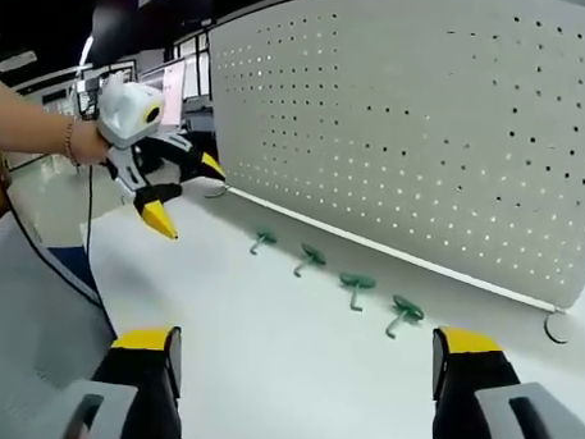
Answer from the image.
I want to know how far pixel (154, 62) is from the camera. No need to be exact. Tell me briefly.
About 145 inches from the camera.
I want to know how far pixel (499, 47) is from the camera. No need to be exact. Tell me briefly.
About 7 inches from the camera.
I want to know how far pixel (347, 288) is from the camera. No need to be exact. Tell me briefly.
About 13 inches from the camera.
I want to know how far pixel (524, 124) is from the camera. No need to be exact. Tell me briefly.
About 8 inches from the camera.
